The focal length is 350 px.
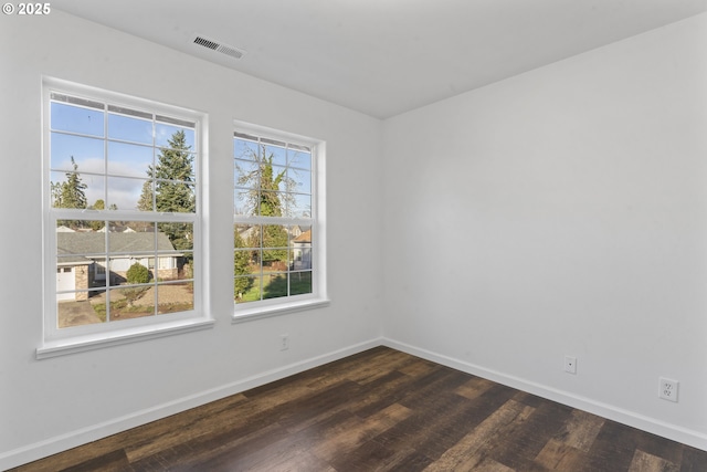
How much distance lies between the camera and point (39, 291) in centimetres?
209

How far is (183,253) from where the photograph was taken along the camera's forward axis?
2791 mm

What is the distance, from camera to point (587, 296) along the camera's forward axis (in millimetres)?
2627

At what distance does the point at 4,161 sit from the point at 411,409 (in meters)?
3.09

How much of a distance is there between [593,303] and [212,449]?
284cm

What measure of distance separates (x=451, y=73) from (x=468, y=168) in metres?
0.87

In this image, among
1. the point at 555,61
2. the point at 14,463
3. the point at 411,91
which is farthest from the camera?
the point at 411,91

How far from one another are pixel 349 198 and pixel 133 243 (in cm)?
210

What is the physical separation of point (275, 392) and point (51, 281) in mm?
1785

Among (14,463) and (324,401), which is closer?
(14,463)

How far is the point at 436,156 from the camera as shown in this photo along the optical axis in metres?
3.60

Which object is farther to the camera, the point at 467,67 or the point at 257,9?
the point at 467,67

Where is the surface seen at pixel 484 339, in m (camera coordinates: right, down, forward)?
(1.22, 0.97, 3.23)

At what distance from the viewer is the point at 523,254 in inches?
117

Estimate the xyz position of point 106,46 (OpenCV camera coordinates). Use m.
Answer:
(-1.64, -1.26, 2.31)

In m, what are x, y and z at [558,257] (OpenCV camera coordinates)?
(1.64, 0.17, 2.77)

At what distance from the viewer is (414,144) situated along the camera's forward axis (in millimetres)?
3812

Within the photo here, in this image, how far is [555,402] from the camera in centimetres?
274

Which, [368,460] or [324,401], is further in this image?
[324,401]

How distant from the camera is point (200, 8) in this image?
83.2 inches

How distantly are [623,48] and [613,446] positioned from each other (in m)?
2.67

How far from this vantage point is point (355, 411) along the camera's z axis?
2.62 metres

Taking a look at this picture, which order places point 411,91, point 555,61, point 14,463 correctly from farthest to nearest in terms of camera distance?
point 411,91
point 555,61
point 14,463
